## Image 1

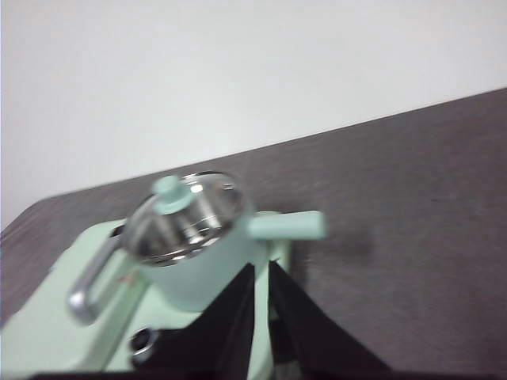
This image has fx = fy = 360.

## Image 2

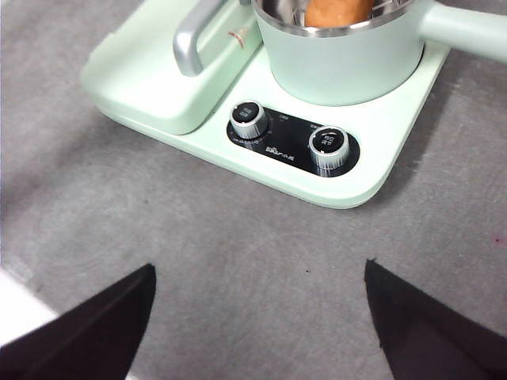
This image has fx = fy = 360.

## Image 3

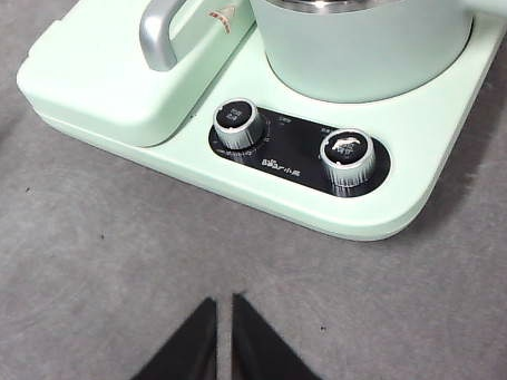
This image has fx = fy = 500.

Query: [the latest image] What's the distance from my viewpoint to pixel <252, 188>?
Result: It's 13.6 inches away.
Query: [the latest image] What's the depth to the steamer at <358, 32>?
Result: It's about 12.2 inches away.
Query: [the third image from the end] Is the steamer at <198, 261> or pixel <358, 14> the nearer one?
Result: The steamer at <198, 261> is nearer the lens.
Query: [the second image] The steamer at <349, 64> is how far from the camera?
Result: Its depth is about 11.7 inches.
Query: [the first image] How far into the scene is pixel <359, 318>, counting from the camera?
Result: About 15.5 inches from the camera.
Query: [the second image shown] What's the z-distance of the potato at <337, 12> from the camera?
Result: Close to 11.5 inches.
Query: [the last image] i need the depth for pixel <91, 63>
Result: It's about 16.1 inches away.
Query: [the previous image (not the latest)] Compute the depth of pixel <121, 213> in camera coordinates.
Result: I'd say 16.0 inches.
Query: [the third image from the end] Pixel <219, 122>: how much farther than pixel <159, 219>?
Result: About 15.0 inches.
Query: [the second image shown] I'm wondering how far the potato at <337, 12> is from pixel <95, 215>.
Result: roughly 13.1 inches
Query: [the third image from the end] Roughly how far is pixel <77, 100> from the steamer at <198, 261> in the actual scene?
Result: Somewhere around 26.0 inches.
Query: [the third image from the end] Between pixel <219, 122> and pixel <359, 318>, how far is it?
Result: They're about 21.6 inches apart.
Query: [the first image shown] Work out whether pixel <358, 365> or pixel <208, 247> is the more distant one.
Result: That's pixel <208, 247>.
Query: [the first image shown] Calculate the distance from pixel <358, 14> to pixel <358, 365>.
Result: It comes to 26.8 inches.
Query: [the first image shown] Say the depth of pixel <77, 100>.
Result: Roughly 33.1 inches from the viewpoint.
